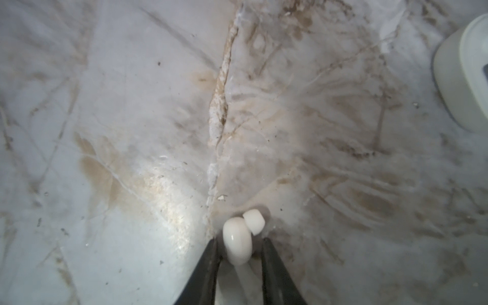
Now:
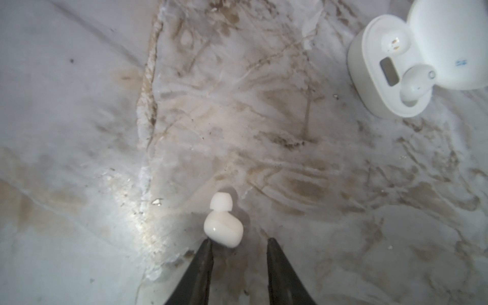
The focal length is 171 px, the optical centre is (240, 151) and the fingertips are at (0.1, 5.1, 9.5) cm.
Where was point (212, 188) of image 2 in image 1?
[274, 191]
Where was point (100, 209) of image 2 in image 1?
[173, 198]
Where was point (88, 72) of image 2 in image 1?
[171, 74]
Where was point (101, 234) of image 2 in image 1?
[172, 221]
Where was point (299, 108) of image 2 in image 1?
[371, 115]
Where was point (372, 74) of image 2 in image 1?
[472, 82]
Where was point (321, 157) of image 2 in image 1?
[394, 170]
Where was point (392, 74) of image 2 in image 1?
out of view
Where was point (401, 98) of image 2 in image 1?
out of view
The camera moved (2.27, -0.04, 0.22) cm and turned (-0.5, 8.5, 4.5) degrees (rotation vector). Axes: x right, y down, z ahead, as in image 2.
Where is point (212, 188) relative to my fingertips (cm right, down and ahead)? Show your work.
In image 1: (274, 191)
Lens distortion: small
With the camera's turn undone = (274, 191) rotated by (0.5, -8.5, -4.5) degrees = (251, 187)
Disparity in x = 251 − 212 = 39 px
Pixels from centre = 251 − 240 = 11 px
Depth = (focal length × move right − pixels from centre × move ahead) ÷ disparity = (171 × 2.27 − 11 × 0.22) ÷ 39 = (388.17 − 2.42) ÷ 39 = 385.75 ÷ 39 = 9.9 cm
Right of the camera = (x − centre x) × depth ÷ focal length = (212 − 240) × 9.9 ÷ 171 = -1.6 cm
Down from the camera = (y − centre y) × depth ÷ focal length = (188 − 151) × 9.9 ÷ 171 = 2.1 cm
Offset = (right, down, depth) − fingertips = (-1.6, 2.1, 9.9) − (0.1, 5.1, 9.5) = (-1.7, -3.0, 0.4) cm
Between the fingers? no
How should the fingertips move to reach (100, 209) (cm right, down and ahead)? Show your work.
In image 1: (173, 198)
Lens distortion: small
With the camera's turn undone = (173, 198) rotated by (0.5, -8.5, -4.5) degrees = (146, 206)
Disparity in x = 146 − 100 = 46 px
Pixels from centre = 146 − 240 = -94 px
Depth = (focal length × move right − pixels from centre × move ahead) ÷ disparity = (171 × 2.27 − (-94) × 0.22) ÷ 46 = (388.17 − (-20.68)) ÷ 46 = 408.85 ÷ 46 = 8.9 cm
Right of the camera ≈ -7.3 cm
Down from the camera ≈ 2.8 cm
Offset = (right, down, depth) − fingertips = (-7.3, 2.8, 8.9) − (0.1, 5.1, 9.5) = (-7.4, -2.3, -0.6) cm
Between the fingers? no
